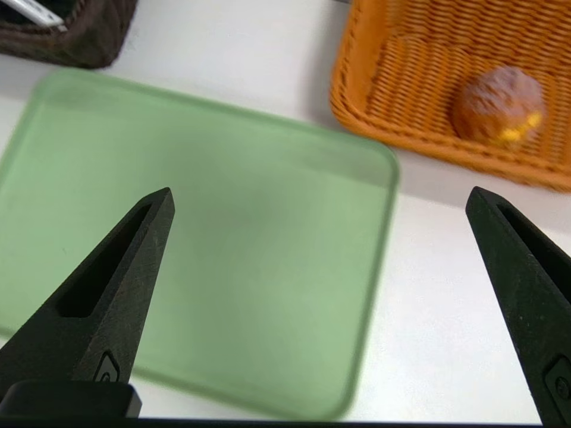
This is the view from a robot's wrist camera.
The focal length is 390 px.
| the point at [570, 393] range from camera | 7.1 centimeters |
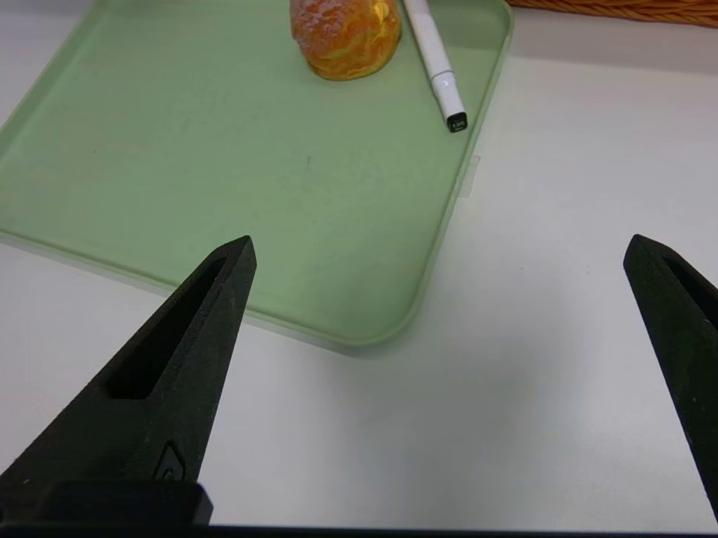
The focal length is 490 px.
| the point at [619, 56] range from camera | 30.0 centimeters |
